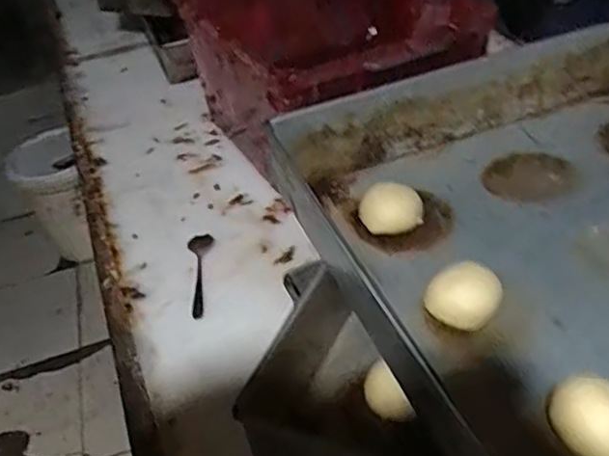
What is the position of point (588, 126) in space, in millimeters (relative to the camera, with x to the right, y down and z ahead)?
(260, -93, 582)

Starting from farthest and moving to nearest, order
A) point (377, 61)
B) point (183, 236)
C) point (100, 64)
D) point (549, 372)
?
point (100, 64), point (183, 236), point (377, 61), point (549, 372)

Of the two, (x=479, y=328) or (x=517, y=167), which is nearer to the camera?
(x=479, y=328)

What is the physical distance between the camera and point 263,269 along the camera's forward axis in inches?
27.77

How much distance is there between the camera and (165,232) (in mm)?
758

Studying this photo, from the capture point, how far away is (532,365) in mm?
384

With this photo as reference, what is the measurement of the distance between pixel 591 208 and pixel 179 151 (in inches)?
22.61

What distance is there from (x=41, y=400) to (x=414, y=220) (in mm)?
1540

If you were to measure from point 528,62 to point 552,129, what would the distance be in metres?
0.065

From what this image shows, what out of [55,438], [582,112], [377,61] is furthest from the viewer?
[55,438]

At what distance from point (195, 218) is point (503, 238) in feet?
1.360

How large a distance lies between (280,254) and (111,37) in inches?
26.47

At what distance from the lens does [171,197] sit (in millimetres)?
812

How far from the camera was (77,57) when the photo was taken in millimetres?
1196

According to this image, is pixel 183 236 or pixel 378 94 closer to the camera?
pixel 378 94

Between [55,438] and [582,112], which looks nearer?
[582,112]

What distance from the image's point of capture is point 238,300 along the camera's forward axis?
66.9cm

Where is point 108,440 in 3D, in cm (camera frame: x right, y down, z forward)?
(-48.4, 52.5, 159.5)

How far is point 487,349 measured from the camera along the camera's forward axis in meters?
0.399

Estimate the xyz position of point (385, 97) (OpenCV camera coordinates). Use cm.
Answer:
(6.9, -11.0, 54.5)

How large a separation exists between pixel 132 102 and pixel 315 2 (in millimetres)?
324

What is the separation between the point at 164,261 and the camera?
2.357 ft

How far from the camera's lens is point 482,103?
58.3 cm
